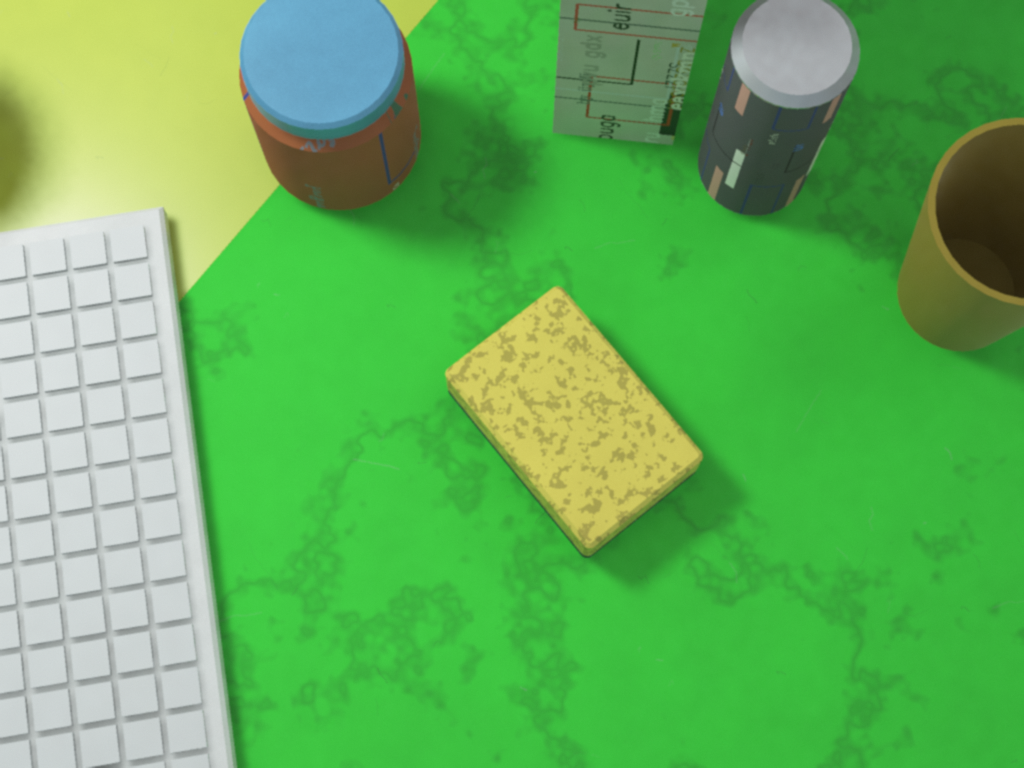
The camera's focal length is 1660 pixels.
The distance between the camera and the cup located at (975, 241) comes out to 0.796 meters.
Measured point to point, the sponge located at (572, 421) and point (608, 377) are 0.026 meters apart.
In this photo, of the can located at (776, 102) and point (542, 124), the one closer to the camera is the can located at (776, 102).
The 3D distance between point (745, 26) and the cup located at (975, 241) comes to 0.187 meters.
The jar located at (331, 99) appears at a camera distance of 0.713 meters.
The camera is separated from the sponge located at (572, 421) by 0.745 meters.
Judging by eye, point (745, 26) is 0.683 meters from the camera.
